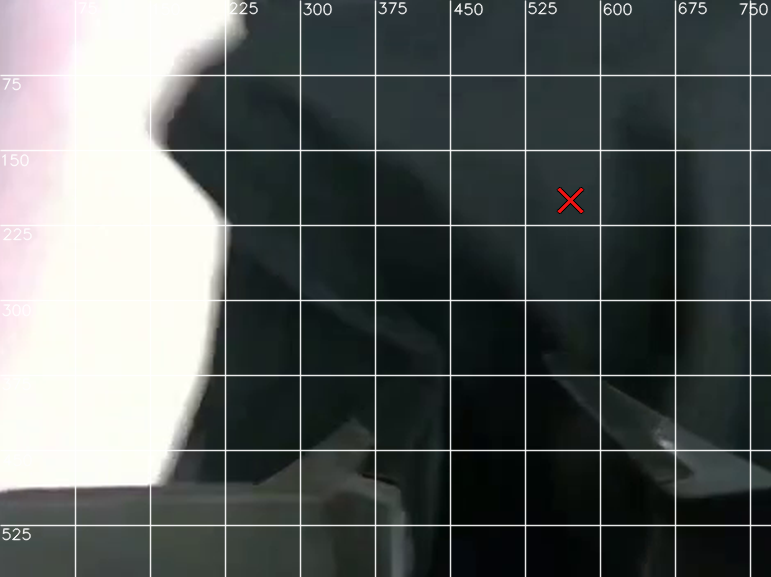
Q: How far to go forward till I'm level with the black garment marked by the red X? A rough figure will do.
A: 1 in
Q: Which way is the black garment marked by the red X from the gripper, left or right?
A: right
